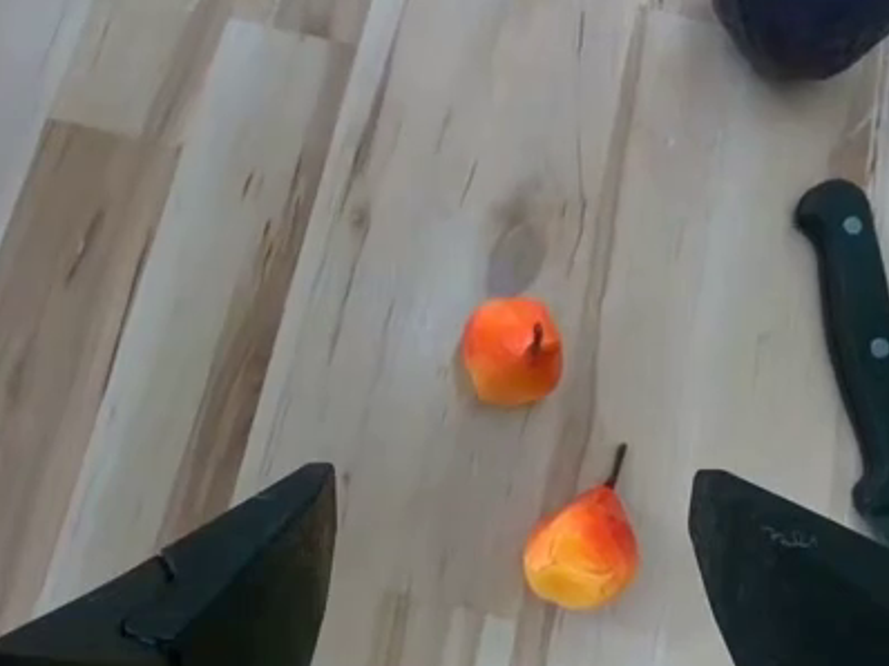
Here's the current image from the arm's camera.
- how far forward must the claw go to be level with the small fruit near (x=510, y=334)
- Approx. 0.094 meters.
